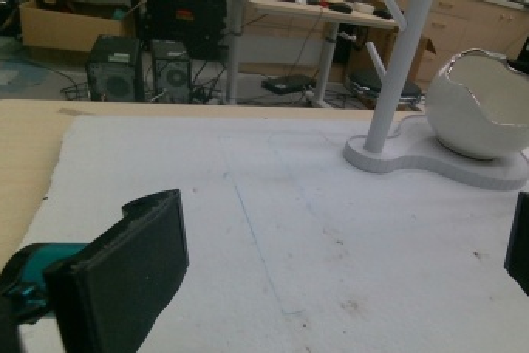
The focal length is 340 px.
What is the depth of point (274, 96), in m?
2.26
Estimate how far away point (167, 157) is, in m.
0.30
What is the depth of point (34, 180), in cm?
26.8
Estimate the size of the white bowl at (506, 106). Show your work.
Real size ~ 12.4 cm
Opposite edges: (443, 67), (524, 148)
Size in pixels = sqrt((524 - 443)**2 + (148 - 67)**2) = 115 px
